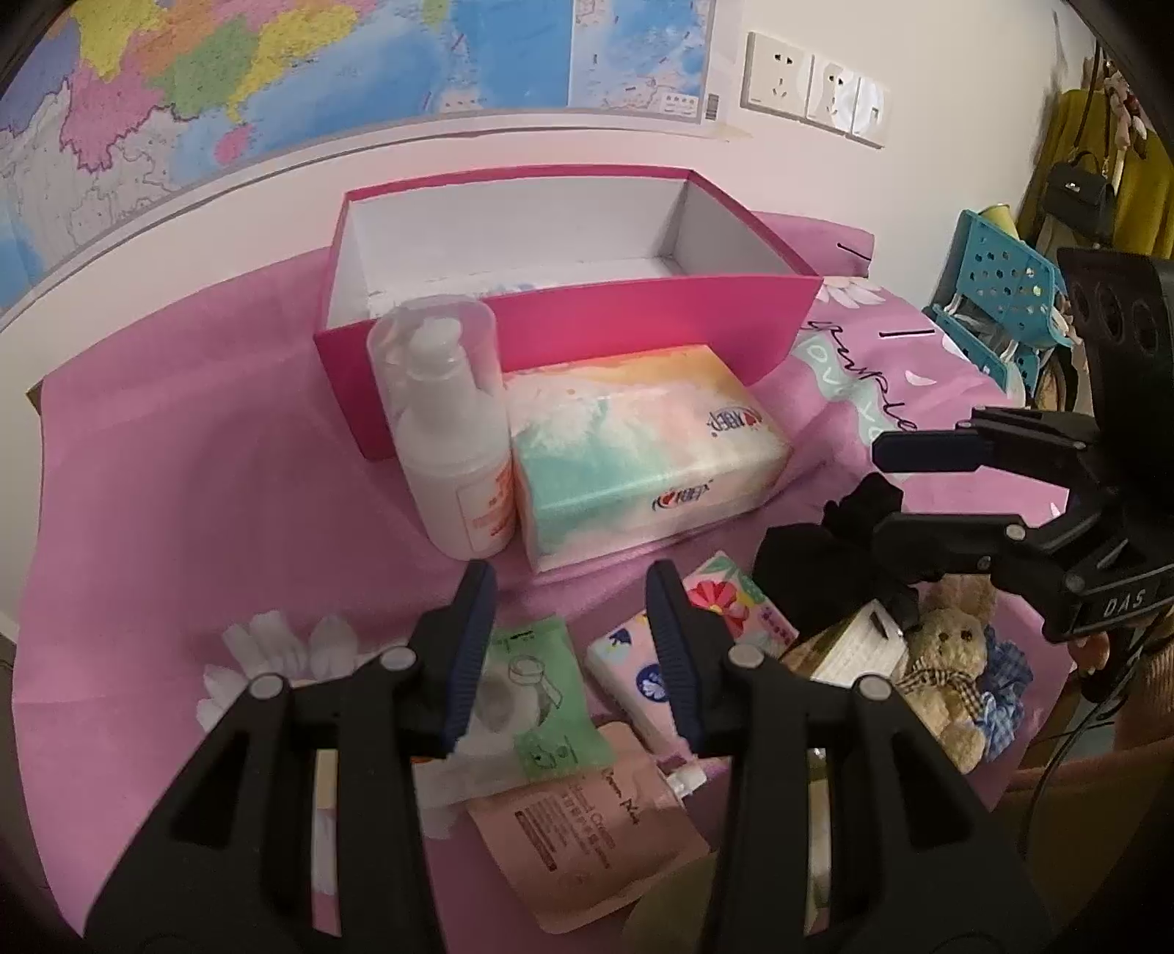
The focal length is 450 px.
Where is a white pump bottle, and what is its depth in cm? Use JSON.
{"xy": [456, 434], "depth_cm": 15.0}
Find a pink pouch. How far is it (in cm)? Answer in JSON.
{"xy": [588, 815], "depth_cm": 12.4}
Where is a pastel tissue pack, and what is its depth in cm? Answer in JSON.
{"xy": [646, 456], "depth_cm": 17.8}
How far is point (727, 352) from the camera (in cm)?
25.9
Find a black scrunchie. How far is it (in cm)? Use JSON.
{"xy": [815, 566], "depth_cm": 17.0}
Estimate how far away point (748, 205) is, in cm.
41.1
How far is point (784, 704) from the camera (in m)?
0.062
